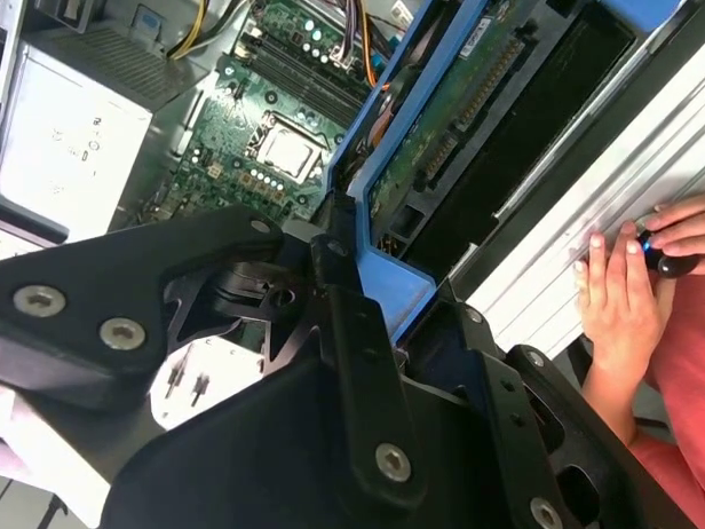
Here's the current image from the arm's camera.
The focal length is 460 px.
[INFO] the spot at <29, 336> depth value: 6.2 cm
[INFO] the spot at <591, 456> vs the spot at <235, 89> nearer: the spot at <591, 456>
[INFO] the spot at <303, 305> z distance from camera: 11.2 cm
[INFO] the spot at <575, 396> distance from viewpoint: 11.2 cm
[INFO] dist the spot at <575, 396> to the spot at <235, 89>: 39.8 cm
